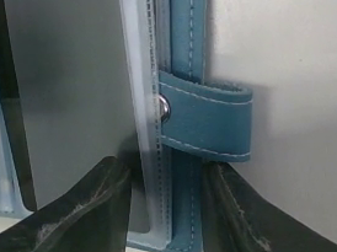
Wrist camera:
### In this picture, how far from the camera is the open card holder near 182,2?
about 140 mm

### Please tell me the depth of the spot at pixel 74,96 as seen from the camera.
about 154 mm

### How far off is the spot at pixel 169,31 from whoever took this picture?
about 142 mm

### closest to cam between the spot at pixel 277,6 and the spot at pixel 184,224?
the spot at pixel 277,6

